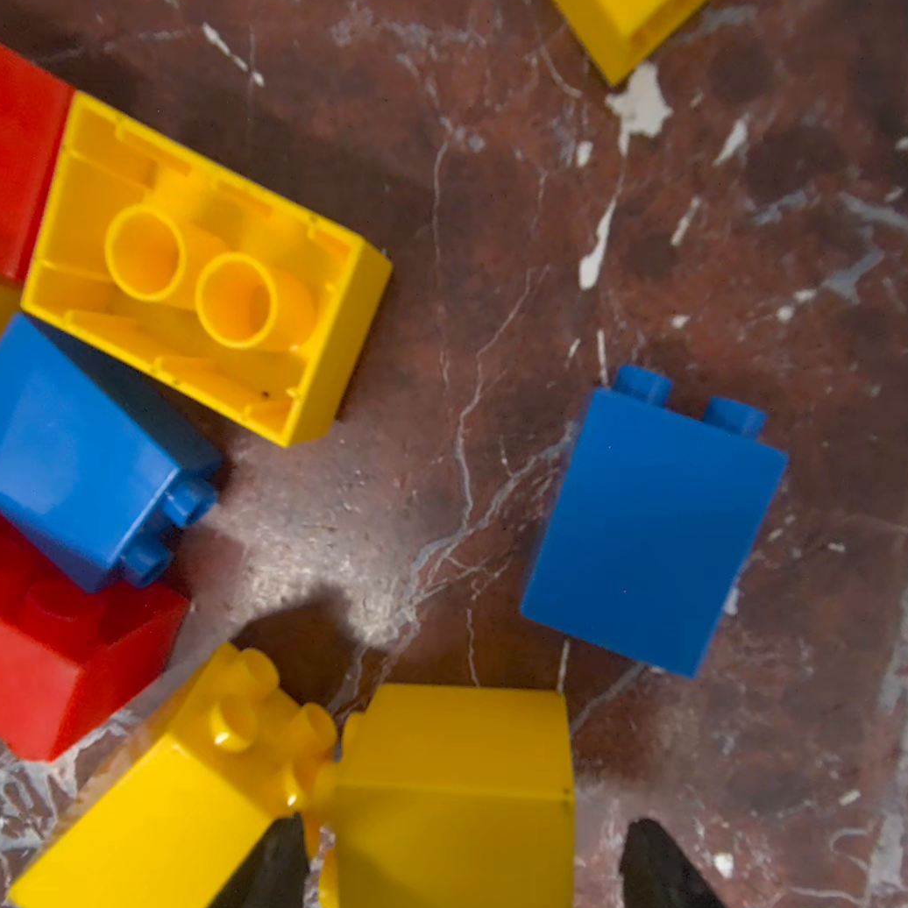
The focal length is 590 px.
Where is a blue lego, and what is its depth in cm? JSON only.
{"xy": [669, 486], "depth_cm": 9.5}
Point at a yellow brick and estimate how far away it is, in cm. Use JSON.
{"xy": [237, 763], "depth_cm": 10.0}
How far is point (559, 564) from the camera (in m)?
0.100
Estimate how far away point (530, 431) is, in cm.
11.2
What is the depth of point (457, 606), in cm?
12.0
